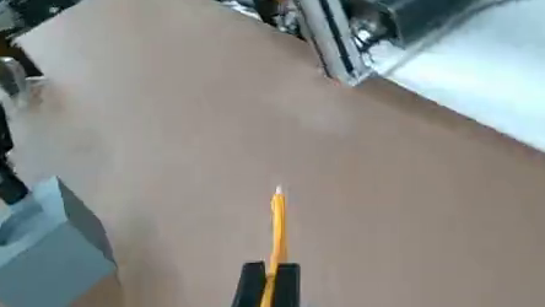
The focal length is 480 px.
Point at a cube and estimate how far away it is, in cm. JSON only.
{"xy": [43, 251], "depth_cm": 42.3}
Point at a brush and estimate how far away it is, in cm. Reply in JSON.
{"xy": [276, 240], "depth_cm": 17.7}
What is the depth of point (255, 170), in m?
0.510
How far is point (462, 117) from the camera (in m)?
0.453
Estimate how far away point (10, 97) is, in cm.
95.1
